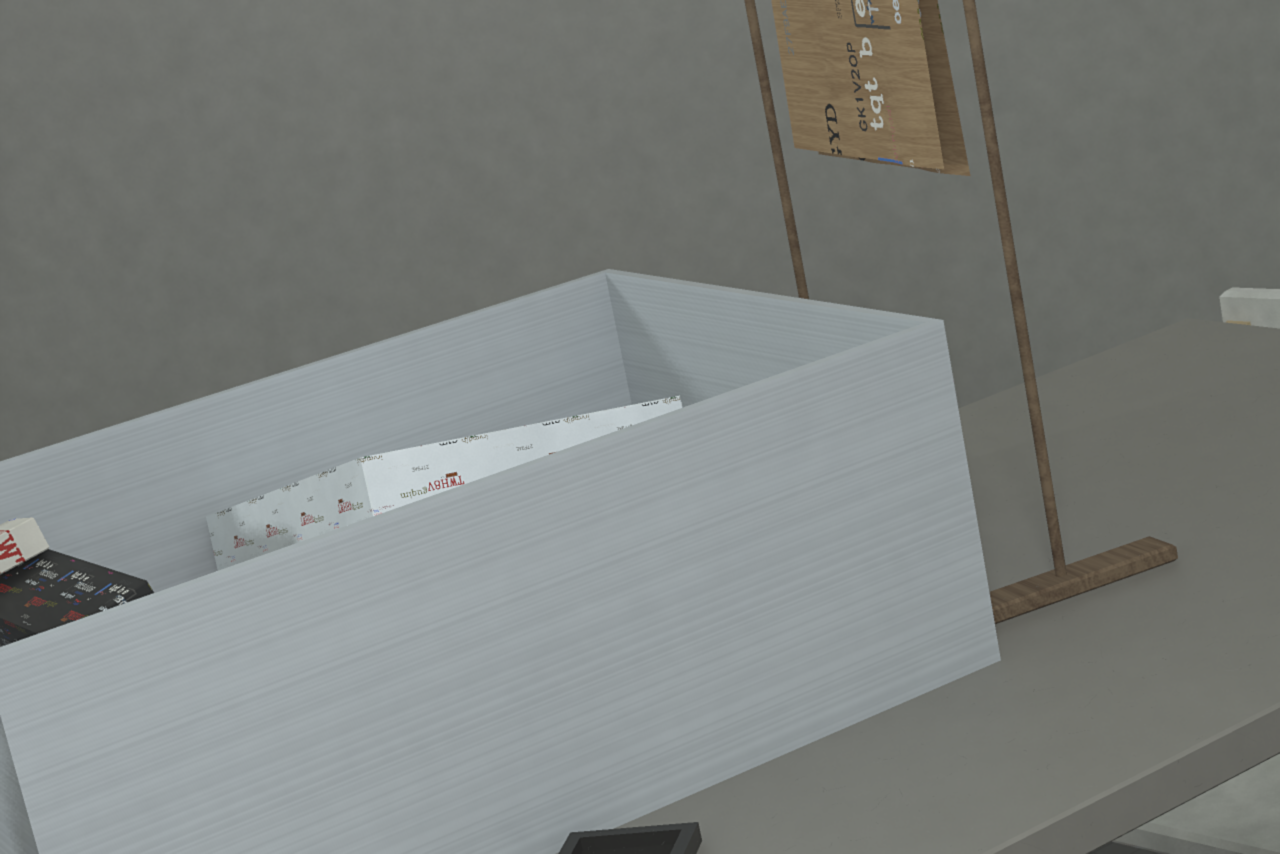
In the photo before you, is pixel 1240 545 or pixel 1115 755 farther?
pixel 1240 545

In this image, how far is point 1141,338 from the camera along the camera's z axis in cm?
225.6

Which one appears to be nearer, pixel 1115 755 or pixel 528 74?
pixel 1115 755

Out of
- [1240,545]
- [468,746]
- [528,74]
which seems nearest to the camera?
[468,746]

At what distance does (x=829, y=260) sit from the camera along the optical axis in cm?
483.5

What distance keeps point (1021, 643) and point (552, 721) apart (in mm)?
341

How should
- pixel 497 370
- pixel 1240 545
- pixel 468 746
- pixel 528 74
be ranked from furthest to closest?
pixel 528 74 → pixel 497 370 → pixel 1240 545 → pixel 468 746

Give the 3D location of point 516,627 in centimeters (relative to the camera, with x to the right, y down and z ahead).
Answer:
(-6.8, 11.0, 142.2)

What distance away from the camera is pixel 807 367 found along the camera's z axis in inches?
59.06

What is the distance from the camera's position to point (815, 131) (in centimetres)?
182.0

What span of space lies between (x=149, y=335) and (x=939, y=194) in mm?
1521

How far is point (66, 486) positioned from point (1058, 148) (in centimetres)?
331.9

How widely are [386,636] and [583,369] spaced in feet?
1.728

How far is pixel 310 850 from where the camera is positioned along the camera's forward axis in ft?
4.512

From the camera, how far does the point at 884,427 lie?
1.533 meters

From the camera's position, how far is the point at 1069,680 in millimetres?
1550

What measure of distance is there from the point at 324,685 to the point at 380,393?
458 mm

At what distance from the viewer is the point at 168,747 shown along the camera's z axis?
4.351 ft

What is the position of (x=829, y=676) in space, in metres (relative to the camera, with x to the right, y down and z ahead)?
(0.112, 0.148, 1.536)

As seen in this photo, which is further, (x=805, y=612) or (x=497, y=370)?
(x=497, y=370)

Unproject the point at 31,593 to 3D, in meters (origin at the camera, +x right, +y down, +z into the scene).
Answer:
(-0.356, 0.097, 1.513)

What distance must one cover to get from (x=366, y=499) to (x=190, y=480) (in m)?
0.303

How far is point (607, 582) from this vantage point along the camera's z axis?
144.9 centimetres
